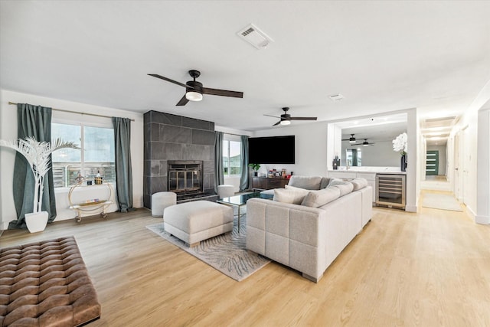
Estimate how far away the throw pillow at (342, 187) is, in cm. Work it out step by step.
Endpoints: (331, 179), (350, 192)
Real size ≈ 34.5 cm
Size in pixels = √((350 - 331)² + (192 - 179)²) = 23 px
Focal length ≈ 200 px
Depth = focal length × real size / size in pixels = 200 × 34.5 / 23 = 300.0 cm
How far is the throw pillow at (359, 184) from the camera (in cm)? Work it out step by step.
Endpoints: (353, 185), (367, 181)
Real size ≈ 26.3 cm
Size in pixels = √((367 - 353)² + (185 - 181)²) = 15 px
Depth = focal length × real size / size in pixels = 200 × 26.3 / 15 = 350.7 cm
